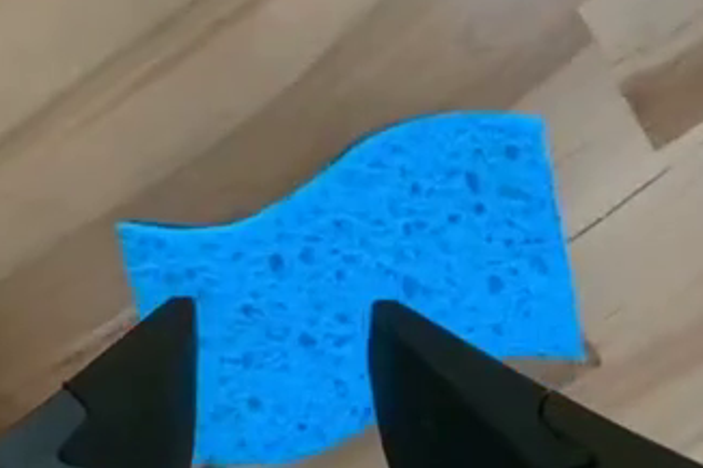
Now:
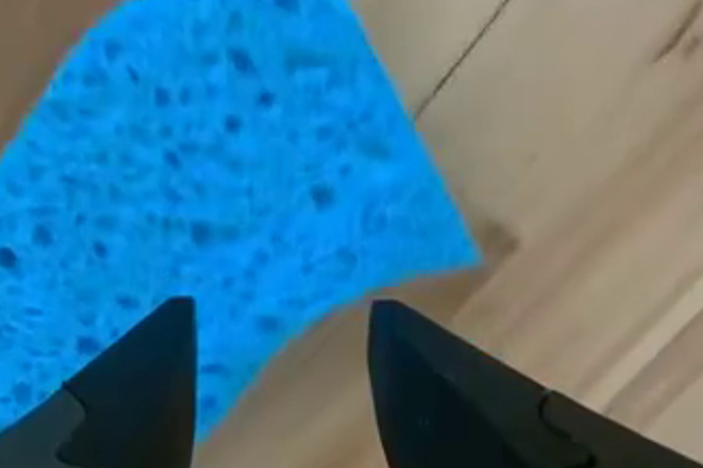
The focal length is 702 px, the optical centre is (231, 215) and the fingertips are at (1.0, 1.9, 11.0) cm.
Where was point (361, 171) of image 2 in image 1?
[524, 275]
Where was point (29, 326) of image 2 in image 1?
[273, 315]
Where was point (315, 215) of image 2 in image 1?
[486, 295]
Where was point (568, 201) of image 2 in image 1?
[644, 342]
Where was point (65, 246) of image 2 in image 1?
[318, 267]
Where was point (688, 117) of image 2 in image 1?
out of view
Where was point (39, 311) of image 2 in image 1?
[284, 306]
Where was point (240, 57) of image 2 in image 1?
[471, 178]
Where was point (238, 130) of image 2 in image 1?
[455, 223]
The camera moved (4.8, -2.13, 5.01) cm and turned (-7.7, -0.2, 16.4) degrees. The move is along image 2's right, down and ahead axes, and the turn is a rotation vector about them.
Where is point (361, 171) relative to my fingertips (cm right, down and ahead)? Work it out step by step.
Match in image 1: (524, 275)
Lens distortion: small
Corrected for the turn = (524, 275) rotated by (7.7, 0.2, -16.4) degrees = (520, 96)
Parallax in x = 520 − 361 = 159 px
Pixels from centre = 520 − 231 = 289 px
Depth = (focal length × move right − pixels from centre × move ahead) / parallax = (702 × 4.8 − 289 × 5.01) / 159 = (3369.6 − 1447.89) / 159 = 1921.71 / 159 = 12.1 cm
Right of the camera = (x − centre x) × depth / focal length = (361 − 231) × 12.1 / 702 = 2.2 cm
Down from the camera = (y − centre y) × depth / focal length = (171 − 215) × 12.1 / 702 = -0.8 cm
Offset = (right, down, depth) − fingertips = (2.2, -0.8, 12.1) − (1.0, 1.9, 11.0) = (1.2, -2.7, 1.1) cm
Would the fingertips close on that exact spot? no
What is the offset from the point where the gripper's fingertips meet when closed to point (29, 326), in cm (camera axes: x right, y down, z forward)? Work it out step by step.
Match in image 1: (273, 315)
Lens distortion: small
Corrected for the turn = (273, 315) rotated by (7.7, 0.2, -16.4) degrees = (288, 205)
Parallax in x = 288 − 29 = 259 px
Pixels from centre = 288 − 231 = 57 px
Depth = (focal length × move right − pixels from centre × move ahead) / parallax = (702 × 4.8 − 57 × 5.01) / 259 = (3369.6 − 285.57) / 259 = 3084.03 / 259 = 11.9 cm
Right of the camera = (x − centre x) × depth / focal length = (29 − 231) × 11.9 / 702 = -3.4 cm
Down from the camera = (y − centre y) × depth / focal length = (326 − 215) × 11.9 / 702 = 1.9 cm
Offset = (right, down, depth) − fingertips = (-3.4, 1.9, 11.9) − (1.0, 1.9, 11.0) = (-4.4, 0.0, 0.9) cm
Would the fingertips close on that exact spot? maybe
